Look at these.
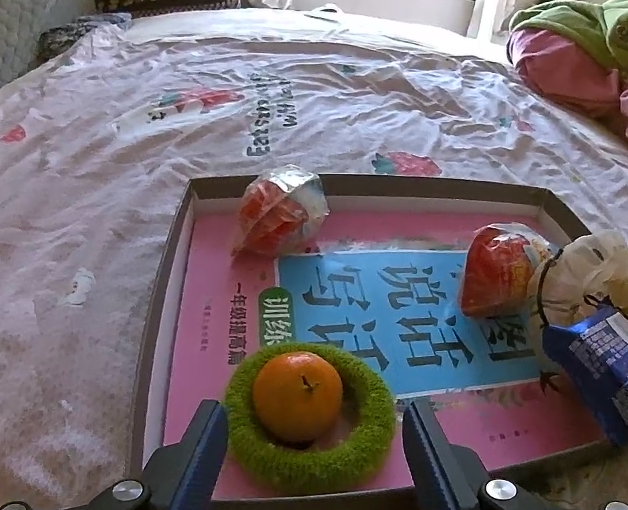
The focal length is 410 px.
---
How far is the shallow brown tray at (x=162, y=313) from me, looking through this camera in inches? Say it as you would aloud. Eight inches.
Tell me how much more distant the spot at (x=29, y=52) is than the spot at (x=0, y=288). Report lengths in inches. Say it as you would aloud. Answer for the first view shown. Twenty-four inches.
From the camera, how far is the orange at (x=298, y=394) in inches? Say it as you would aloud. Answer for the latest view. Six inches.
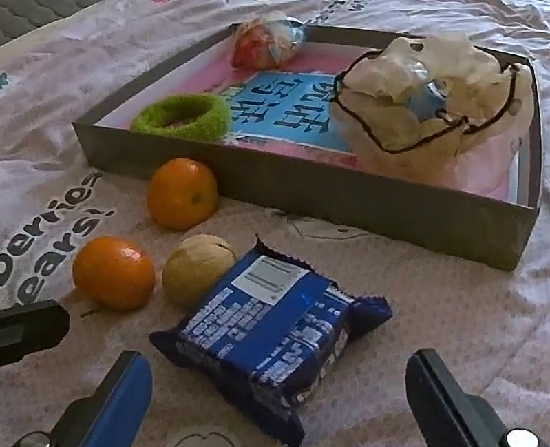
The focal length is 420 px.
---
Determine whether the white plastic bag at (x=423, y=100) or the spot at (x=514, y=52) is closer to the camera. The white plastic bag at (x=423, y=100).
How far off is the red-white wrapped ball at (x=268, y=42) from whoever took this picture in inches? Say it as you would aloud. Fourteen inches.
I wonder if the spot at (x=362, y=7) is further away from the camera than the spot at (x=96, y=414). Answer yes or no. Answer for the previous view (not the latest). Yes.
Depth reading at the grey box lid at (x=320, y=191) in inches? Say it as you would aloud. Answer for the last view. Eight inches.
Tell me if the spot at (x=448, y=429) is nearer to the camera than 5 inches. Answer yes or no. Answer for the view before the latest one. No.
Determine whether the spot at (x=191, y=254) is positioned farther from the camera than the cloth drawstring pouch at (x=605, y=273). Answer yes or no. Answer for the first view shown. Yes.
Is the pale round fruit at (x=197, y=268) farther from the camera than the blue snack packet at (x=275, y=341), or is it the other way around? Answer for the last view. The pale round fruit.
